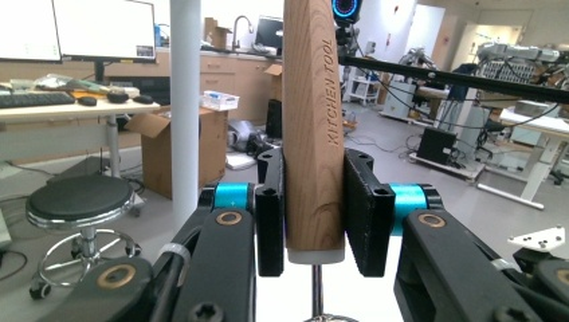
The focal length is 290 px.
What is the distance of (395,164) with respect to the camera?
2966mm

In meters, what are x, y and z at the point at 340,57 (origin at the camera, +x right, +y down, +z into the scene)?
(0.238, -0.446, 1.247)

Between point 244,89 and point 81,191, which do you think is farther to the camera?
point 244,89

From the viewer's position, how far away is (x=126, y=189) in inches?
42.68

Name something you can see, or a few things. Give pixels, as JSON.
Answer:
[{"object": "pole", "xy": [185, 101]}, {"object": "handle", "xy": [312, 121]}]

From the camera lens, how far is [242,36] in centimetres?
337.3

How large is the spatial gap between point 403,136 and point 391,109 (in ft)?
3.74

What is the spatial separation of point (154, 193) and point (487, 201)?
2611 millimetres

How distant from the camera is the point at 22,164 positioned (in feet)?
6.32

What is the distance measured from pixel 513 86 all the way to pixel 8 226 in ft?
7.15

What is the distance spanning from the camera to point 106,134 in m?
1.68

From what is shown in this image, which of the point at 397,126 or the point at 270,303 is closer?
the point at 270,303

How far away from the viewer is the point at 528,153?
379.1 centimetres

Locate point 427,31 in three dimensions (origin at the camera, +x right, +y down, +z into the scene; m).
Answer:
(2.529, -2.295, 5.128)

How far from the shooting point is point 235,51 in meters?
2.99

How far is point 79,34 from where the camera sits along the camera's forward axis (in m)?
1.37

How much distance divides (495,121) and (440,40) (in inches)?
103.20

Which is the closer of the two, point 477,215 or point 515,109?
point 477,215
